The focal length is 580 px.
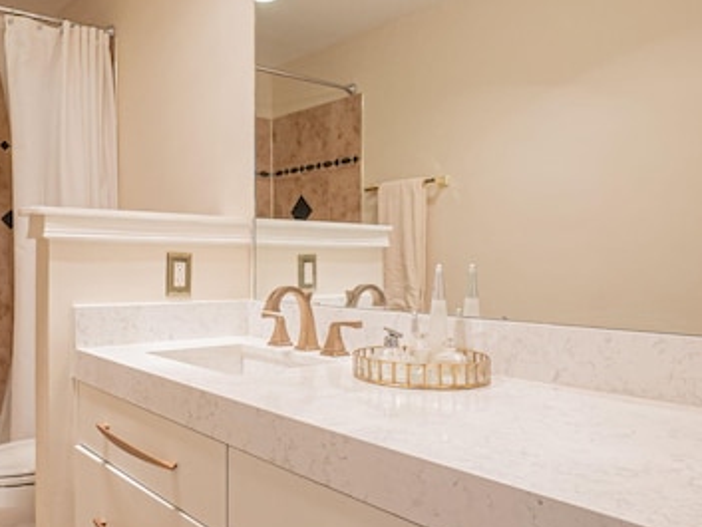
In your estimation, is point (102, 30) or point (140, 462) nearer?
point (140, 462)

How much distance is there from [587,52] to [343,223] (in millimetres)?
709

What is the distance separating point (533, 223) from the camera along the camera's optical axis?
129cm

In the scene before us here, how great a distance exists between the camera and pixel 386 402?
0.99 metres

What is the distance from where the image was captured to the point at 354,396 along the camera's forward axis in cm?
101

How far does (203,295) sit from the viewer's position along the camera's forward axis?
1.75m

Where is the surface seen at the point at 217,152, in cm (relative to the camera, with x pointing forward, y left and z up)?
(195, 47, 39)

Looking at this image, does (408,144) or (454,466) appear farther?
(408,144)

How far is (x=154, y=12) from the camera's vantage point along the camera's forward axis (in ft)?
7.37

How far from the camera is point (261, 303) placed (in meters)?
1.81

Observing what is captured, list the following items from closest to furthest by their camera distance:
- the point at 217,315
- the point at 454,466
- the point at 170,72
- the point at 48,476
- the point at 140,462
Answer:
the point at 454,466 < the point at 140,462 < the point at 48,476 < the point at 217,315 < the point at 170,72

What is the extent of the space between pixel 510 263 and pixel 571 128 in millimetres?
294

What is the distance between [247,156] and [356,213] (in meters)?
0.48

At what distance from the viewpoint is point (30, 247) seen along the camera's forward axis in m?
2.07

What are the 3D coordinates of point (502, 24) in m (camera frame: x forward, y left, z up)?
(1.32, -0.31, 0.52)

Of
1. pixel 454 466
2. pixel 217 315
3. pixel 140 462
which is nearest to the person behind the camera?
pixel 454 466

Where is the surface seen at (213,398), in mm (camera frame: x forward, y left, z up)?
(958, 237, -230)

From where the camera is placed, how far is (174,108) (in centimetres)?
217

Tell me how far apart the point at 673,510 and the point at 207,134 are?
5.76 feet

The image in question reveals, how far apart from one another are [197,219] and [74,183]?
3.28 feet

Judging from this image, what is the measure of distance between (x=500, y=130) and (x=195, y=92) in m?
1.20

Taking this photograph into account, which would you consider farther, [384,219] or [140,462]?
[384,219]

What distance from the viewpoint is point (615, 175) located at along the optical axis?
1178mm
